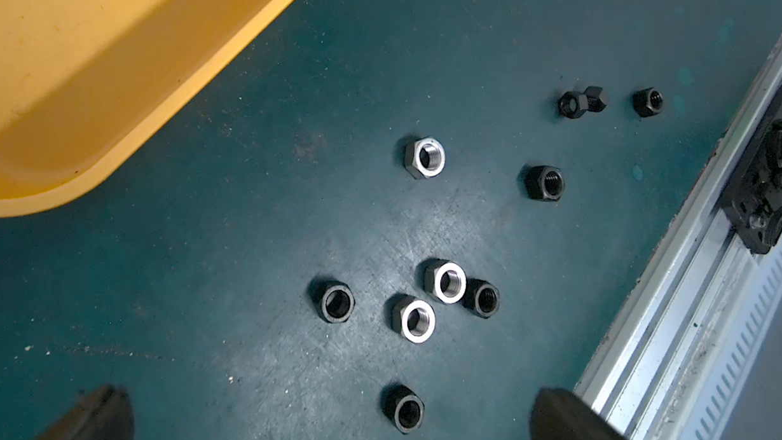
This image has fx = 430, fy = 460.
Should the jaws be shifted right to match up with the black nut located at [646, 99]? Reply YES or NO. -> YES
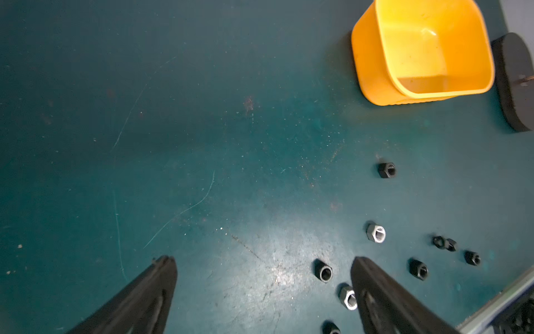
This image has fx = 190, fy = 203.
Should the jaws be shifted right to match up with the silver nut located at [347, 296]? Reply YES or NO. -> YES
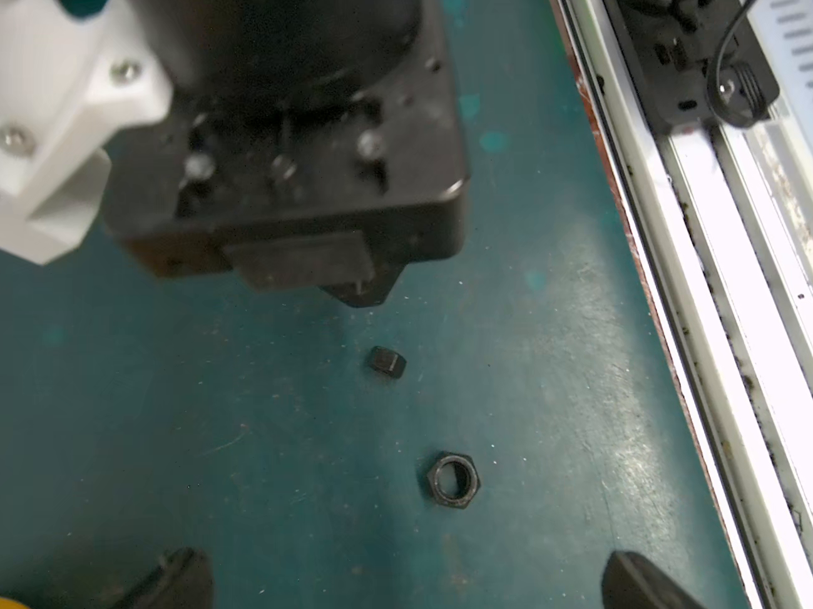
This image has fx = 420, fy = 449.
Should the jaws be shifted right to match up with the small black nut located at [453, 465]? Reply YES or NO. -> YES
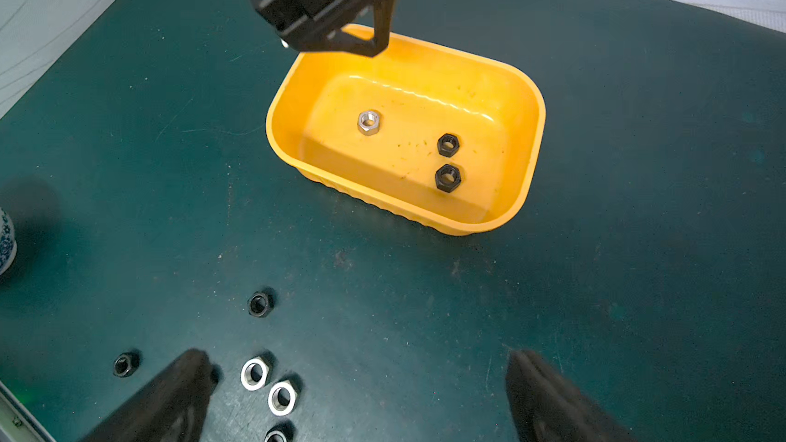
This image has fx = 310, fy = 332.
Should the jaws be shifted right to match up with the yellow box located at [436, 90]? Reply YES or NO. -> YES
